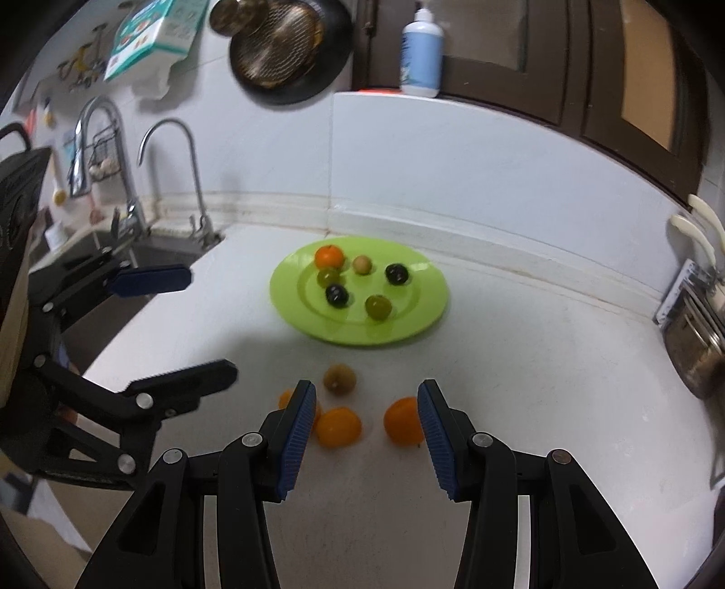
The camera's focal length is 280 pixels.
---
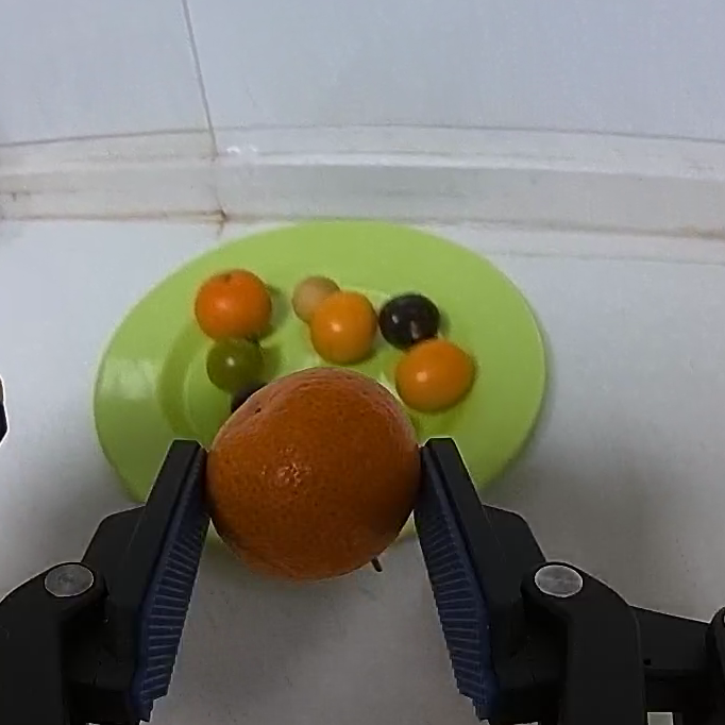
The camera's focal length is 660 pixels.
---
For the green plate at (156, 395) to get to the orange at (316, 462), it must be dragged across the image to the right.
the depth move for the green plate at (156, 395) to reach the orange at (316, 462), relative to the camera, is closer
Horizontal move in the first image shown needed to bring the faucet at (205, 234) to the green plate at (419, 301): right.
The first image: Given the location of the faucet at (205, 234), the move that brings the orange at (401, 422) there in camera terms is 32 cm to the left, 22 cm up and 25 cm forward.
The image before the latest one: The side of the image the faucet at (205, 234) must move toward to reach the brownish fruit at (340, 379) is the right.
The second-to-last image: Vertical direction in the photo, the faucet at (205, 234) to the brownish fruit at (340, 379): down.
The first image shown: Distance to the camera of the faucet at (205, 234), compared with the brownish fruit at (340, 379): farther.
